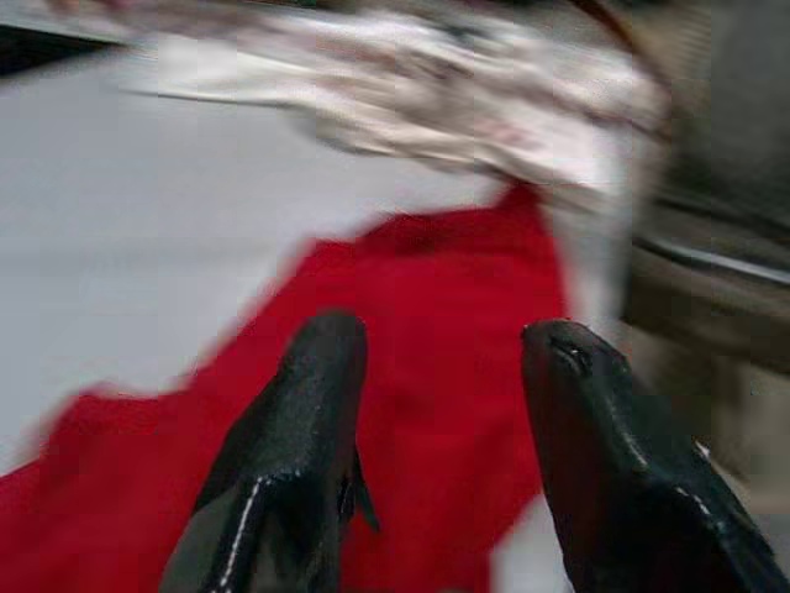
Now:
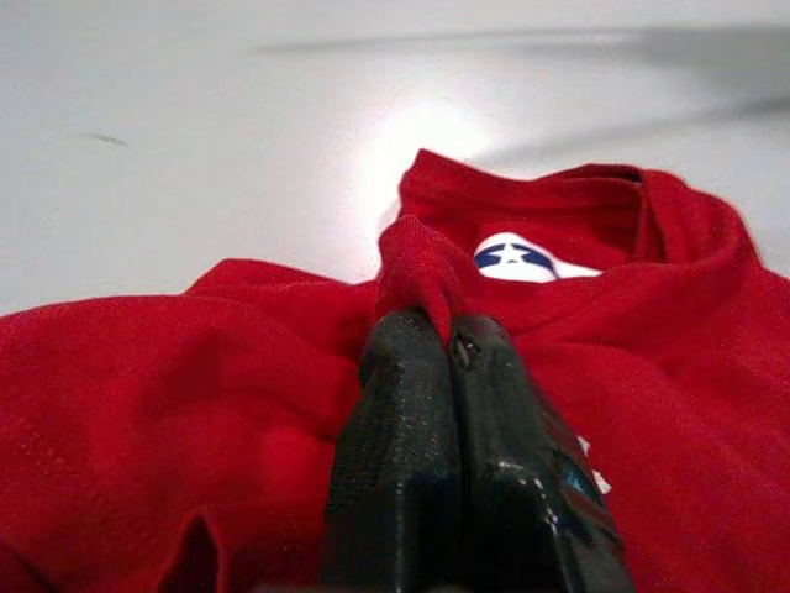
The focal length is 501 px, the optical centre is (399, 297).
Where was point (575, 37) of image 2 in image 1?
[373, 193]
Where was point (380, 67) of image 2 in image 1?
[253, 187]
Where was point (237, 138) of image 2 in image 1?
[145, 209]
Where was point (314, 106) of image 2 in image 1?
[203, 200]
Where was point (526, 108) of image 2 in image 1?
[332, 223]
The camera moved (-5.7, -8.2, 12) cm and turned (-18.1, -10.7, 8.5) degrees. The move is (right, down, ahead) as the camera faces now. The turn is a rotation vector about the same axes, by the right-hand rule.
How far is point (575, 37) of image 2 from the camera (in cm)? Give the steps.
Match in image 1: (373, 193)
Lens distortion: small
With the camera's turn undone = (373, 193) rotated by (18.1, 10.7, -8.5) degrees = (440, 7)
Parallax in x = 440 − 575 = -135 px
Pixels from centre = 440 − 399 = 41 px
Depth = (focal length × move right − pixels from centre × move ahead) ÷ parallax = (501 × (-5.7) − 41 × 12) ÷ (-135) = (-2855.7 − 492) ÷ (-135) = -3347.7 ÷ (-135) = 24.8 cm
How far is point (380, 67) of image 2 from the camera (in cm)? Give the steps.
Match in image 1: (253, 187)
Lens distortion: small
With the camera's turn undone = (253, 187) rotated by (18.1, 10.7, -8.5) degrees = (311, 30)
Parallax in x = 311 − 380 = -69 px
Pixels from centre = 311 − 399 = -88 px
Depth = (focal length × move right − pixels from centre × move ahead) ÷ parallax = (501 × (-5.7) − (-88) × 12) ÷ (-69) = (-2855.7 − (-1056)) ÷ (-69) = -1799.7 ÷ (-69) = 26.1 cm
